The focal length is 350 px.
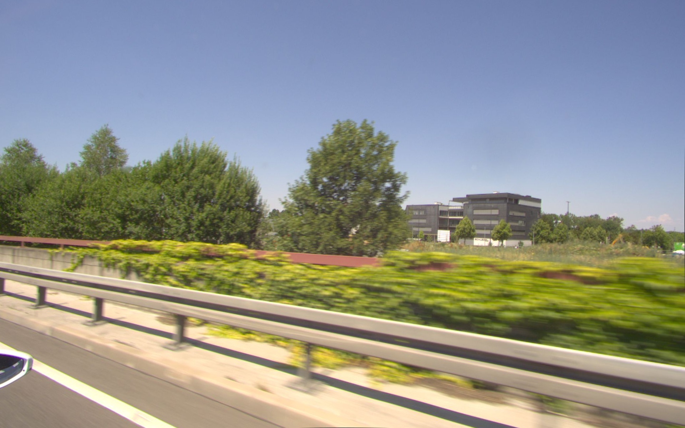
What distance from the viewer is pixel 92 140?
2800 cm

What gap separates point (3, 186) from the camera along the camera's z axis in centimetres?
2645

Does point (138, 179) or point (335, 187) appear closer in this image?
point (335, 187)

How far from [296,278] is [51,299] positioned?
5.98 m

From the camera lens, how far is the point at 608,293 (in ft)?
40.0

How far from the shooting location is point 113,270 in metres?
6.76

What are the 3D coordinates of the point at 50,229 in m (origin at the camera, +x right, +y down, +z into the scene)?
(-19.89, 0.56, 23.81)

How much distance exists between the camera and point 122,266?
6424mm

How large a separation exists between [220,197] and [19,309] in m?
12.7

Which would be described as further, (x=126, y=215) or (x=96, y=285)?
(x=126, y=215)

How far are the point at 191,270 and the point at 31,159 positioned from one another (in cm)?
3447

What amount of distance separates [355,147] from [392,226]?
13.4 feet

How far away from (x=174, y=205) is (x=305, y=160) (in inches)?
300

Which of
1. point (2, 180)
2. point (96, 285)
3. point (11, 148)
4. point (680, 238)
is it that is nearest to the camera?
point (96, 285)

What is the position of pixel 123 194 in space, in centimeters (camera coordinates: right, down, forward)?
(-1174, -132, 1872)

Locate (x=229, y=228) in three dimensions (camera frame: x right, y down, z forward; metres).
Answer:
(-5.95, 0.39, 18.46)

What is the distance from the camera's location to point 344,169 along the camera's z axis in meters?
15.1

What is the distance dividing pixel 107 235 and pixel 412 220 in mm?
18905

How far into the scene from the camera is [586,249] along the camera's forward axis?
44260 mm

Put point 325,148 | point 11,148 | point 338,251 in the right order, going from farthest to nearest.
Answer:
point 11,148
point 325,148
point 338,251

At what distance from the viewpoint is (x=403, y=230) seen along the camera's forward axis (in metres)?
14.8

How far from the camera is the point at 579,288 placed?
12.7m

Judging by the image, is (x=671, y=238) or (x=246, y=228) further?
(x=671, y=238)
